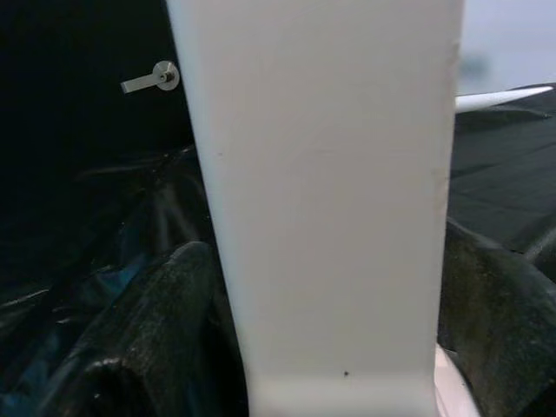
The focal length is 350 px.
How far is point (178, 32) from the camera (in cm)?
5.5
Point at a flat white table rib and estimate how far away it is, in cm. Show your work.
Position in the image: (322, 208)
Edge pixels: (209, 208), (446, 208)
Size in pixels = 446 - 209 = 237 px
Real size ≈ 4.1 cm
Depth = focal length * real size / size in pixels = 350 * 4.1 / 237 = 6.1 cm
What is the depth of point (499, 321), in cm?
6.7
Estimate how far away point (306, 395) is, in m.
0.07
